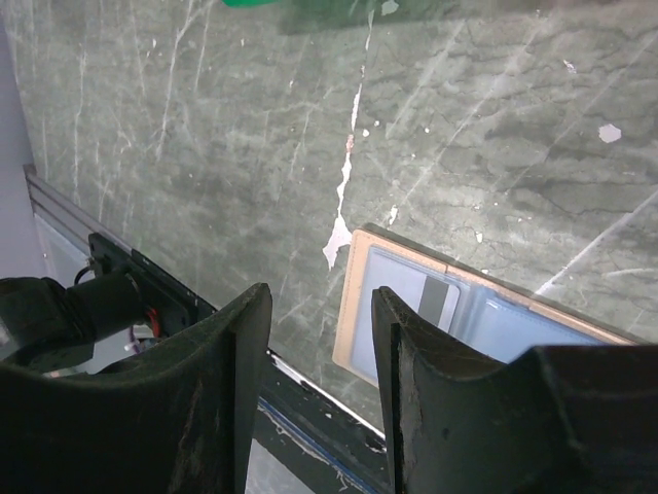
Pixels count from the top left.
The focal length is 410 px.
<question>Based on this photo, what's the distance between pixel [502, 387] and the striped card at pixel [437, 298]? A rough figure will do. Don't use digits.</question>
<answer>seven inches</answer>
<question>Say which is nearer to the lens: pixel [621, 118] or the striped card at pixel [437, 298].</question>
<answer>pixel [621, 118]</answer>
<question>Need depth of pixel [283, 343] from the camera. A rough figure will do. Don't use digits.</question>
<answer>thirteen inches</answer>
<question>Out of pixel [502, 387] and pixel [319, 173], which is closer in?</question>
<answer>pixel [502, 387]</answer>
